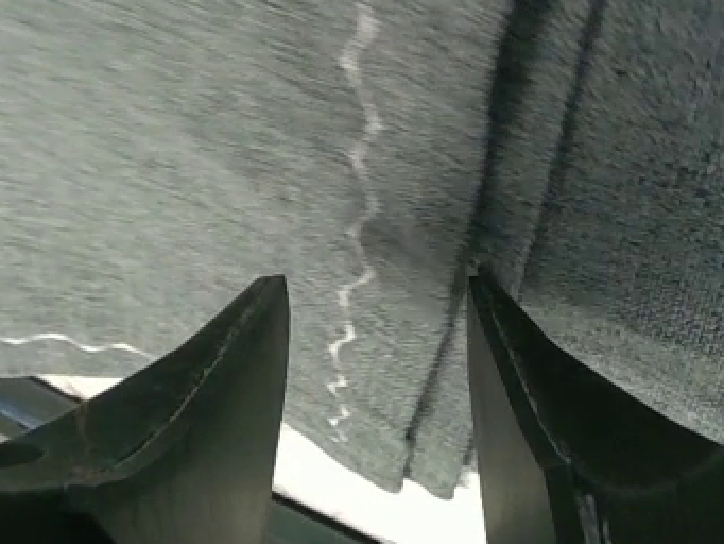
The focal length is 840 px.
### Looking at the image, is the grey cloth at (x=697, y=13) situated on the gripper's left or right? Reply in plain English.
To center on the grey cloth, the arm must translate right.

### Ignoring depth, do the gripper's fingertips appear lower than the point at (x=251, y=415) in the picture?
No.

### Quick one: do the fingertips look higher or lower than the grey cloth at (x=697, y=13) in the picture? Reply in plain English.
In the picture, the fingertips appear lower than the grey cloth at (x=697, y=13).

